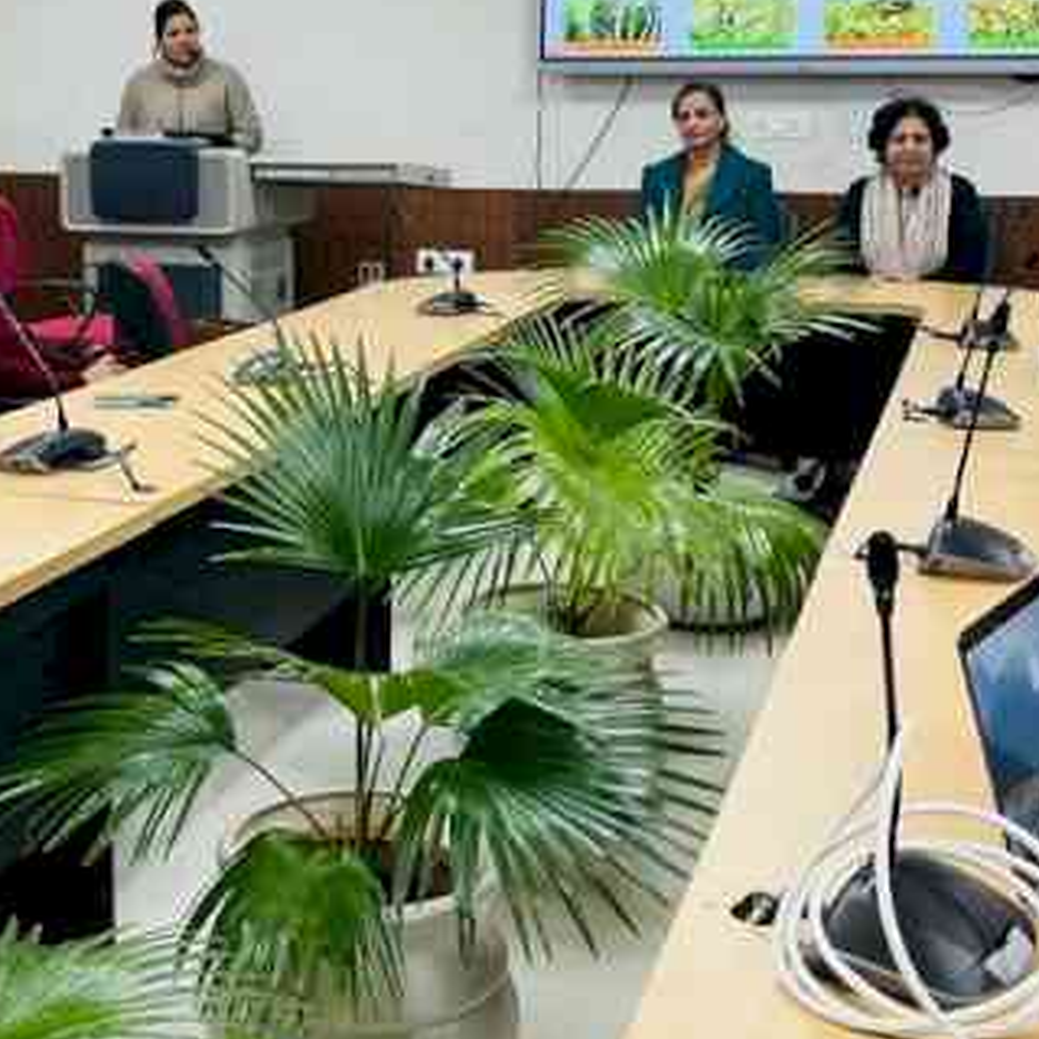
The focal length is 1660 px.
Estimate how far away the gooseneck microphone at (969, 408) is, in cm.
226.6
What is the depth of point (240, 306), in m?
3.86
